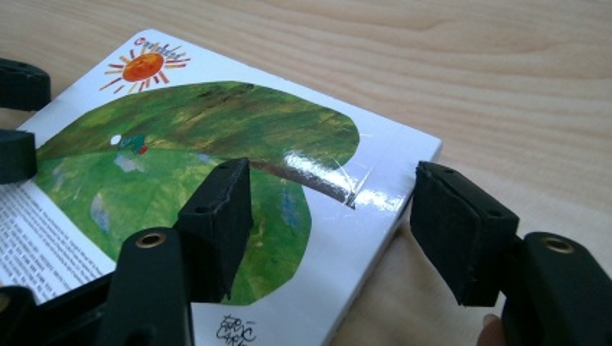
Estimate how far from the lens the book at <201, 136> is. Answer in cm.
About 12.1 centimeters.
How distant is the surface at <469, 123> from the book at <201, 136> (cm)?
That's roughly 11.0 centimeters.
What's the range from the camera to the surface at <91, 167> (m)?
About 0.135 meters.
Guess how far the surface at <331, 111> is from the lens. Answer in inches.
Somewhere near 4.6 inches.
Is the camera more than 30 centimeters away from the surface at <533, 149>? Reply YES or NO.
NO
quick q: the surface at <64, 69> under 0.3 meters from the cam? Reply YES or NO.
YES
